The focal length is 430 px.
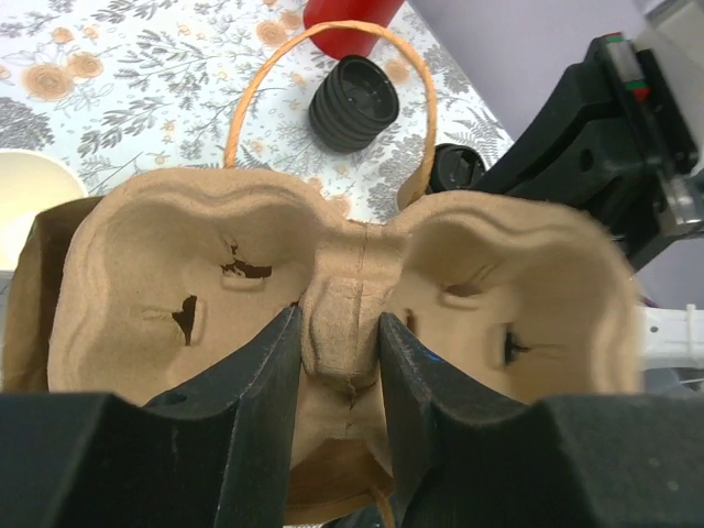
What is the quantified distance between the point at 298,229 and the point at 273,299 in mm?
37

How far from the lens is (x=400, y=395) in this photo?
0.087m

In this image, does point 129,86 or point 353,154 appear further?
point 353,154

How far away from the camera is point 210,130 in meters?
0.485

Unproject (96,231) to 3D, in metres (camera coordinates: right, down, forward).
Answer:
(-0.088, -0.013, 0.152)

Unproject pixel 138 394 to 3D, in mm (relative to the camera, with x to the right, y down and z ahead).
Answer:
(-78, 48, 163)

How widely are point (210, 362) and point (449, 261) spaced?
107 millimetres

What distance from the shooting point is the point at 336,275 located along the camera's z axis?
145 millimetres

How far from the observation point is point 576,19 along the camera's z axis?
1.841ft

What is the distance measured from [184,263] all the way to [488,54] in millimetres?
660

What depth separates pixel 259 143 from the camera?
0.506 metres

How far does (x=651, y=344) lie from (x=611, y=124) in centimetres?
37.3

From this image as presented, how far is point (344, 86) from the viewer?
0.494 m

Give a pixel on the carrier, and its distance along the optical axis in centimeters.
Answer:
[506, 287], 18.2 centimeters

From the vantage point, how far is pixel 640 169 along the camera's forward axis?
139 mm

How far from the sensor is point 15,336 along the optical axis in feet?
0.477

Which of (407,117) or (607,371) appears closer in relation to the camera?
(607,371)

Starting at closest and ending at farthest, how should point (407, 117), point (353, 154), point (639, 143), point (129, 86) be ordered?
point (639, 143), point (129, 86), point (353, 154), point (407, 117)
